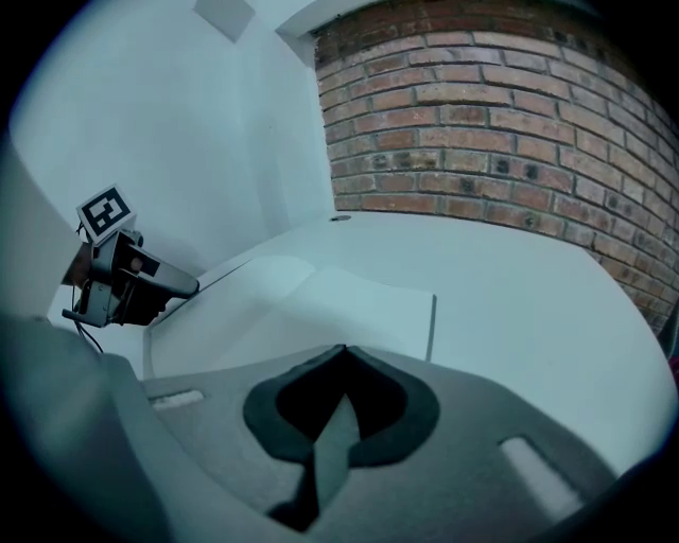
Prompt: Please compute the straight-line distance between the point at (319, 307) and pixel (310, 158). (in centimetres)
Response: roughly 49.2 cm

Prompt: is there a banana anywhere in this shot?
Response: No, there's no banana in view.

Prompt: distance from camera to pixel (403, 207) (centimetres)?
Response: roughly 44.5 cm

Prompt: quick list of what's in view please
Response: brick wall, white surface, black device with square marker, gripper fingers

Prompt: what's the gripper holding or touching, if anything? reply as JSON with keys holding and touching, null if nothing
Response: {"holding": null, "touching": null}

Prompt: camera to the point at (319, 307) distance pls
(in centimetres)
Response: roughly 17.0 cm

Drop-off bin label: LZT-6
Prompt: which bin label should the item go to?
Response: LZT-6

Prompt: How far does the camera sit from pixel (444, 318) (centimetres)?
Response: roughly 13.3 cm

